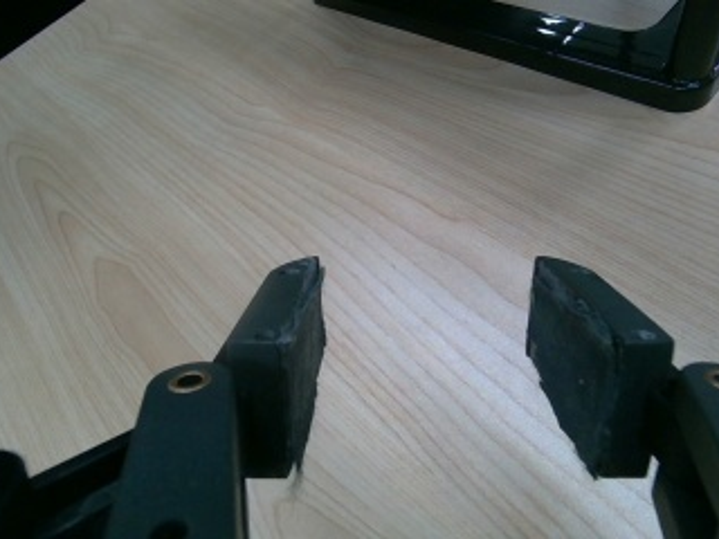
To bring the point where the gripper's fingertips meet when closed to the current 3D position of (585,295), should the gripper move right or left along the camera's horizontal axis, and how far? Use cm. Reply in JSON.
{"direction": "right", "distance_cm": 2.4}

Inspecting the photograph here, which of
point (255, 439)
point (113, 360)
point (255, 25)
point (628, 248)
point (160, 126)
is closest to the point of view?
point (255, 439)

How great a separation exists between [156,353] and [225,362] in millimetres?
170

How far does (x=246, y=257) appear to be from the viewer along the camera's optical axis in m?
0.239

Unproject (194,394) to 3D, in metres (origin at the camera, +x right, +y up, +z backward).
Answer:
(-0.023, -0.017, -0.068)

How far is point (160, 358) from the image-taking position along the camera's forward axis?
0.223 metres

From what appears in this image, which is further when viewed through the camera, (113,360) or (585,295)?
(113,360)

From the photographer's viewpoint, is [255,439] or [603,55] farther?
[603,55]

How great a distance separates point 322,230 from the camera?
0.766 ft

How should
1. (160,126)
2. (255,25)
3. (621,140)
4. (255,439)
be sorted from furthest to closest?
(255,25)
(160,126)
(621,140)
(255,439)

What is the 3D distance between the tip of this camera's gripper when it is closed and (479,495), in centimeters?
8.0

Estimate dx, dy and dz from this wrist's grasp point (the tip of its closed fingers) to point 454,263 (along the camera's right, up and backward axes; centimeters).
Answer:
(2.5, 1.1, -8.9)

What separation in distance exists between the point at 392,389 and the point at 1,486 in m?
0.138

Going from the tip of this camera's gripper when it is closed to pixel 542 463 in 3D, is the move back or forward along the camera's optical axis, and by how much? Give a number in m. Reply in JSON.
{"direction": "forward", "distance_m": 0.041}

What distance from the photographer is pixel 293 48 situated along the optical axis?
0.326 metres

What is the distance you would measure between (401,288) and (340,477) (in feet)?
0.250

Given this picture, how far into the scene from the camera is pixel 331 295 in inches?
8.34

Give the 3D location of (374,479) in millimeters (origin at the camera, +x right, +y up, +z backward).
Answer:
(5, -72, -167)

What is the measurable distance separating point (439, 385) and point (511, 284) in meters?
0.049

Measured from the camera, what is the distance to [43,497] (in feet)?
0.203

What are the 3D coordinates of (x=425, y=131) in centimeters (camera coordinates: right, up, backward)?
(3.4, 7.0, -24.7)

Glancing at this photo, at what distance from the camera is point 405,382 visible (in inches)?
7.13

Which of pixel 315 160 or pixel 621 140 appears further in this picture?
pixel 315 160

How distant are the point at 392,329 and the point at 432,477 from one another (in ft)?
0.189

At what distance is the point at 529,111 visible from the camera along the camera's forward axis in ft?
0.766

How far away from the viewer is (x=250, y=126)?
0.294 m

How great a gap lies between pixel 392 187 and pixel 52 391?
185 mm
